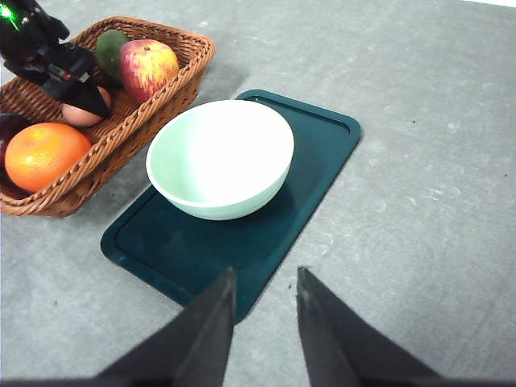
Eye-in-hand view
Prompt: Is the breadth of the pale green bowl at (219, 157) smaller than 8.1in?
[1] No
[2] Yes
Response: 2

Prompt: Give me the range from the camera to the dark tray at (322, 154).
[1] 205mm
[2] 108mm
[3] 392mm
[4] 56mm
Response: 3

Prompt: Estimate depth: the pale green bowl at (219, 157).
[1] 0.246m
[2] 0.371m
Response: 2

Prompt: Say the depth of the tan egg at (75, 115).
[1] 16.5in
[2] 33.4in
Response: 1

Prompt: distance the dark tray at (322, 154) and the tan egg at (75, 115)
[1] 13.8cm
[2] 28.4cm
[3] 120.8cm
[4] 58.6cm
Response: 2

